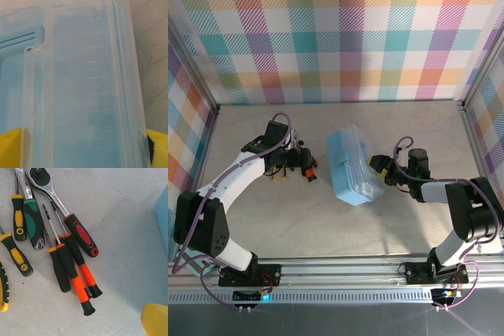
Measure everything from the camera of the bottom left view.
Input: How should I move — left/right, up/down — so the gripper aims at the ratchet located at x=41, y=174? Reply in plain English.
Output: 2.8 centimeters to the left and 7.5 centimeters up, roughly.
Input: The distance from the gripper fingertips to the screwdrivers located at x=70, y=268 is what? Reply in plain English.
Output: I'd put it at 10.6 centimeters.
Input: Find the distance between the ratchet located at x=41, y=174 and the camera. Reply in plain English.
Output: Maybe 20.8 centimeters.
